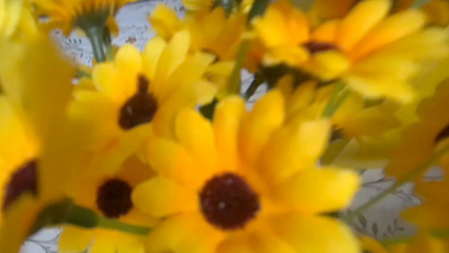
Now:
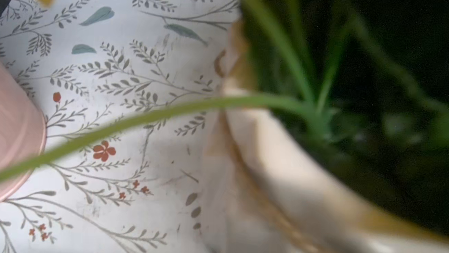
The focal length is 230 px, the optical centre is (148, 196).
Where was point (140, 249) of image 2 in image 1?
out of view
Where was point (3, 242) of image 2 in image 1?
out of view
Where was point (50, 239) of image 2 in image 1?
out of view
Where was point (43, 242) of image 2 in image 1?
out of view
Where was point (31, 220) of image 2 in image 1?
out of view
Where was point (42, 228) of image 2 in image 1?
out of view
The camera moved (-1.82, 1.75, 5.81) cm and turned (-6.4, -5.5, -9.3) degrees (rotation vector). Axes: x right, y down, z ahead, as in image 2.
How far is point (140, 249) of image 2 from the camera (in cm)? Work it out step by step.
Same point in image 1: out of view, so can't triangulate
Depth by eye ≈ 12.0 cm
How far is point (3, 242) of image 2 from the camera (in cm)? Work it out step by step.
Same point in image 1: out of view, so can't triangulate
Depth by eye ≈ 13.4 cm
